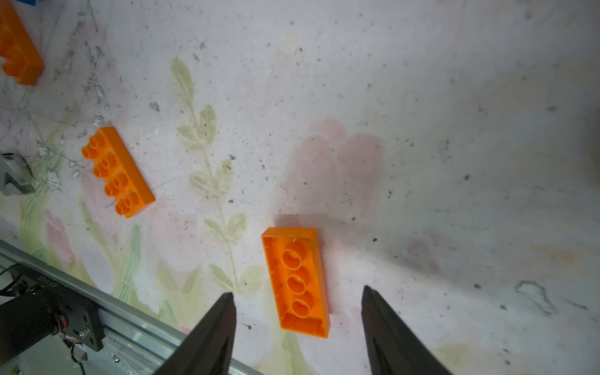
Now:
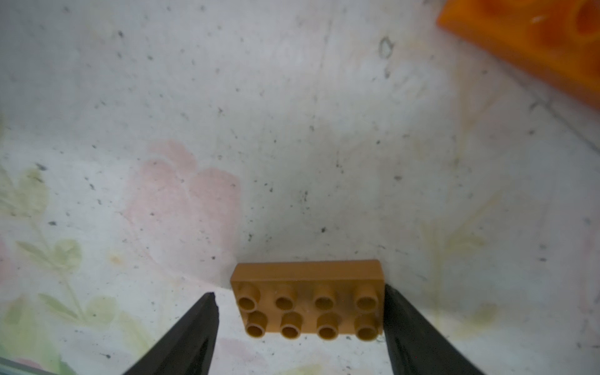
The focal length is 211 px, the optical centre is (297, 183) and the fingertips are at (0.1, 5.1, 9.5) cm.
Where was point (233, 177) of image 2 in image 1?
[376, 139]
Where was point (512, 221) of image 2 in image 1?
out of view
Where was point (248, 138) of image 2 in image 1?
[392, 102]
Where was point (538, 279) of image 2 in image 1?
out of view
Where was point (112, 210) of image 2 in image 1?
[275, 184]
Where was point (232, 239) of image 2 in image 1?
[372, 198]
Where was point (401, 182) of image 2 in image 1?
[555, 112]
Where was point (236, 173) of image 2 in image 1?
[379, 135]
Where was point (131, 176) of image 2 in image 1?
[293, 153]
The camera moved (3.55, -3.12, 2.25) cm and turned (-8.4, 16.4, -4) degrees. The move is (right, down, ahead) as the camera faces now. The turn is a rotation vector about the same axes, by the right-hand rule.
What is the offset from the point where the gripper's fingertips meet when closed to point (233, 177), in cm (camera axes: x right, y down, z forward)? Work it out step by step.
In image 1: (376, 139)
Lens distortion: small
Corrected for the turn = (376, 139) rotated by (8.4, -16.4, 4) degrees = (318, 113)
Disparity in x = 318 - 233 = 85 px
Pixels from centre = 318 - 297 = 21 px
Depth = (focal length * move right - pixels from centre * move ahead) / disparity = (211 * 3.55 - 21 * 2.25) / 85 = (749.05 - 47.25) / 85 = 701.8 / 85 = 8.3 cm
Right of the camera = (x - centre x) * depth / focal length = (233 - 297) * 8.3 / 211 = -2.5 cm
Down from the camera = (y - centre y) * depth / focal length = (177 - 183) * 8.3 / 211 = -0.2 cm
From the fingertips = (right, down, depth) - fingertips = (-2.5, -0.2, 8.3) - (0.1, 5.1, 9.5) = (-2.6, -5.3, -1.2) cm
Would closing now pinch that exact spot? no
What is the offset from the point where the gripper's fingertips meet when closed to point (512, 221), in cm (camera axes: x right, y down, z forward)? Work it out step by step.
In image 1: out of view, so can't triangulate
Estimated depth ≈ 7.6 cm
Right of the camera = (x - centre x) * depth / focal length = (512 - 297) * 7.6 / 211 = 7.7 cm
Down from the camera = (y - centre y) * depth / focal length = (221 - 183) * 7.6 / 211 = 1.4 cm
From the fingertips = (right, down, depth) - fingertips = (7.7, 1.4, 7.6) - (0.1, 5.1, 9.5) = (7.6, -3.7, -1.9) cm
Would closing now pinch that exact spot? no
